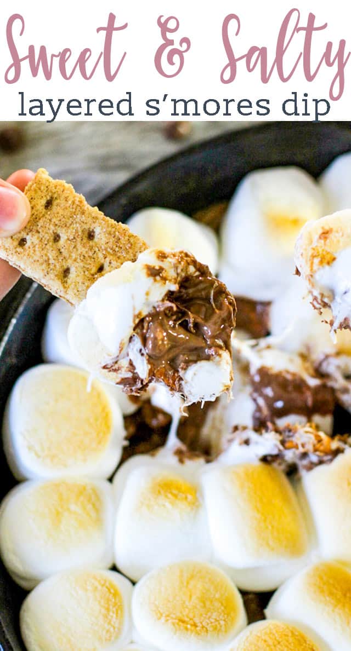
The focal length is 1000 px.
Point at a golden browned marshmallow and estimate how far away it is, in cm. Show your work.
Location: (254, 523)
Edge pixels: (231, 465), (278, 585)
Size in pixels = sqrt((278 - 231)^2 + (585 - 465)^2) = 129 px
Actual size ≈ 3.8 cm
Depth = focal length * actual size / size in pixels = 1000 * 3.8 / 129 = 29.5 cm
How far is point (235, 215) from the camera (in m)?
0.345
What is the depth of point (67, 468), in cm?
30.4
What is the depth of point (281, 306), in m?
0.339
